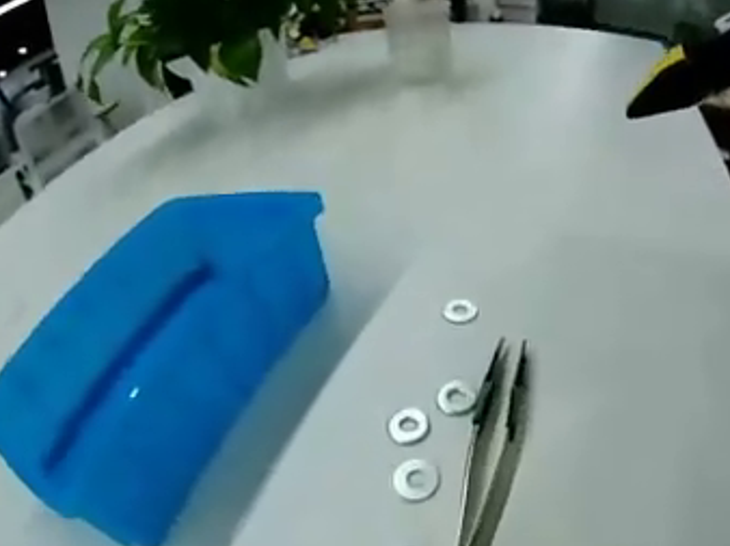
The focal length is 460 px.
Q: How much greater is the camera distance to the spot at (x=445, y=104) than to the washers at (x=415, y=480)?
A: approximately 0.349 m
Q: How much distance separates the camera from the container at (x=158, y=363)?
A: approximately 0.141 m
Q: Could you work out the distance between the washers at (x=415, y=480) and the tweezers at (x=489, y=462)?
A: approximately 0.026 m
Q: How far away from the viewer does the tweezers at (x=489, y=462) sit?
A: approximately 0.141 m
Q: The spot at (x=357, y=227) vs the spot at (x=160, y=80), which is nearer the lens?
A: the spot at (x=357, y=227)
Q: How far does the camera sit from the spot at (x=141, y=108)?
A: approximately 2.449 m
